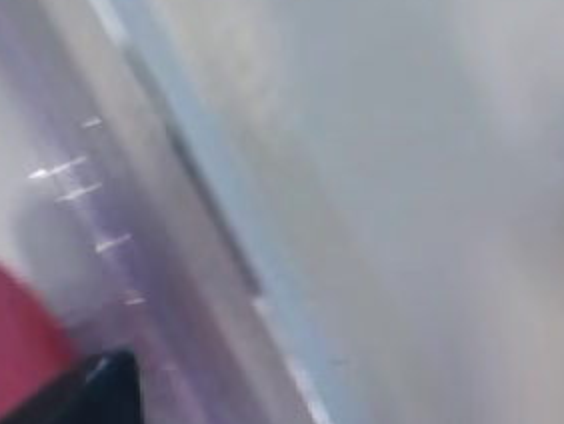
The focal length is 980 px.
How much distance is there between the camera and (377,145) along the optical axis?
0.252 metres

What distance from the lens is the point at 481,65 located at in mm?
250

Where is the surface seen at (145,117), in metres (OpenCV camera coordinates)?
(-0.033, -0.023, 0.246)

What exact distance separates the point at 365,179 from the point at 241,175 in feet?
0.104

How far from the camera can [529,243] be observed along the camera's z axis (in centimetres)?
25.8

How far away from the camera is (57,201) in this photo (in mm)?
248

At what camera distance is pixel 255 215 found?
25.3 cm

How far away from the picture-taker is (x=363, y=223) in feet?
0.837

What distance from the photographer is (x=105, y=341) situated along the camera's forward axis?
25.6cm

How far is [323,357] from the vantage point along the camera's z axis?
260 millimetres

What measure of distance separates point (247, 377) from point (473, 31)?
10.7 centimetres

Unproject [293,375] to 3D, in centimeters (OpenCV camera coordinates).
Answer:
(0.3, 4.2, 26.1)

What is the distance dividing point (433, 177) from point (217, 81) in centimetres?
6.1

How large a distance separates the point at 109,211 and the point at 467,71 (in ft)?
0.317

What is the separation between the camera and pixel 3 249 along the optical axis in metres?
0.250

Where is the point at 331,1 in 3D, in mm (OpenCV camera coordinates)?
(12, -53, 246)

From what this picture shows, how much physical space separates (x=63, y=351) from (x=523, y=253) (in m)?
0.119

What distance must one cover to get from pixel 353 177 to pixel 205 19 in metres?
0.054
